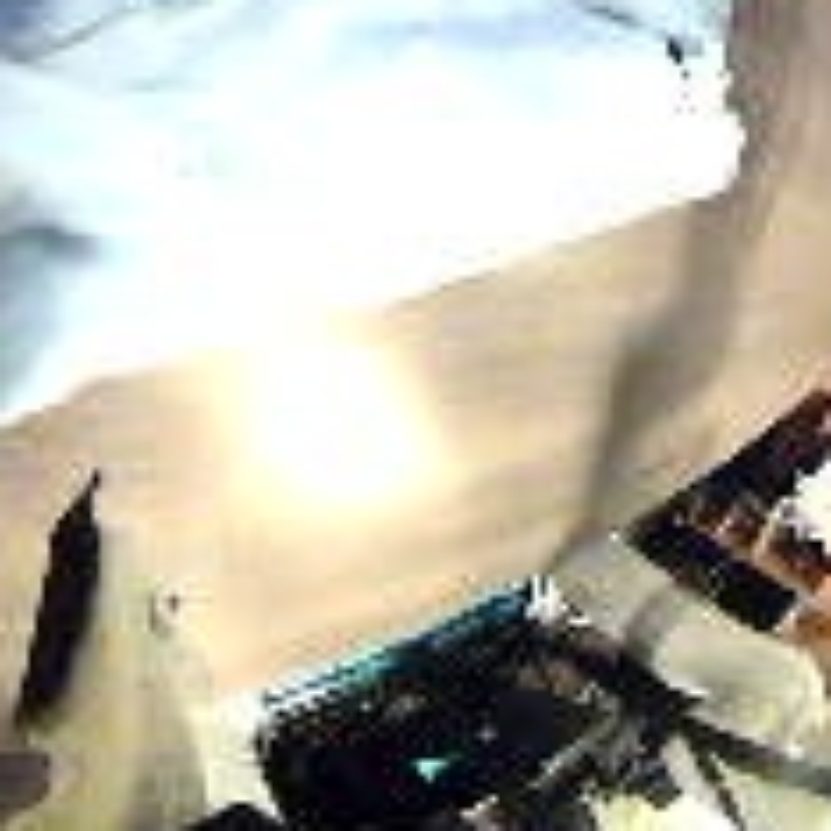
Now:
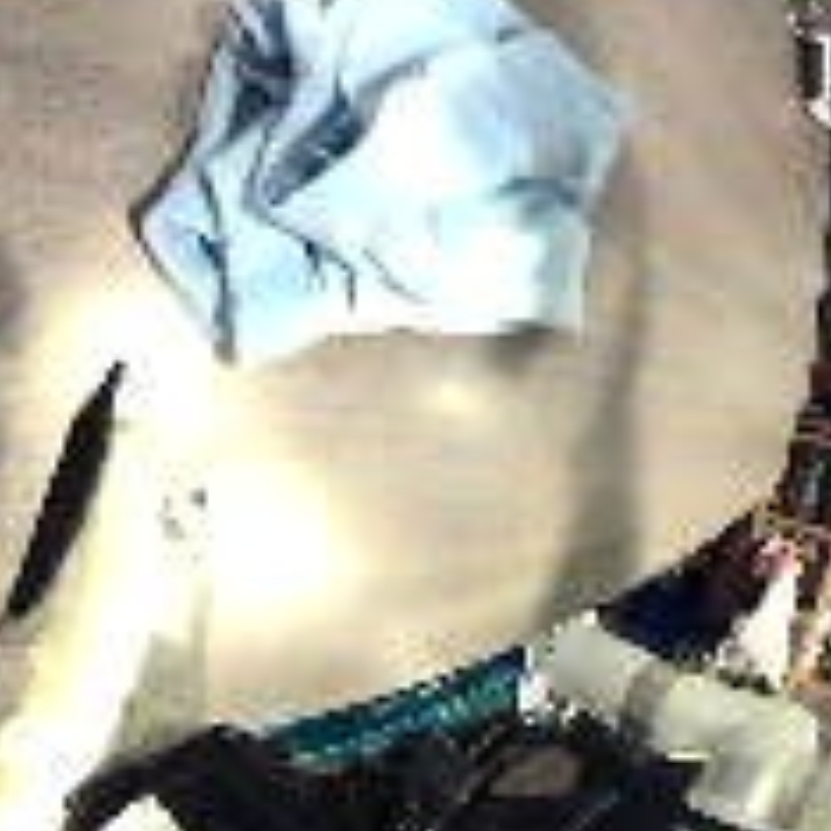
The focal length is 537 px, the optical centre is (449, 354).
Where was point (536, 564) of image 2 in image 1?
[513, 521]
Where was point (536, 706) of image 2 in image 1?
[546, 611]
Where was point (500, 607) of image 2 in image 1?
[471, 567]
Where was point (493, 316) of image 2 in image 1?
[404, 287]
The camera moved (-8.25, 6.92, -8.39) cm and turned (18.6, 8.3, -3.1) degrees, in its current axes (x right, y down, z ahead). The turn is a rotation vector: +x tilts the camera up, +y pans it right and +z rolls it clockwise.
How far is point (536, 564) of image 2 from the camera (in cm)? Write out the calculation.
In image 1: (513, 521)
Lens distortion: too large to triangulate
Estimated depth: about 40.1 cm
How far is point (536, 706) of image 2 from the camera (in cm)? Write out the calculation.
In image 1: (546, 611)
Lens distortion: too large to triangulate
Estimated depth: about 58.8 cm
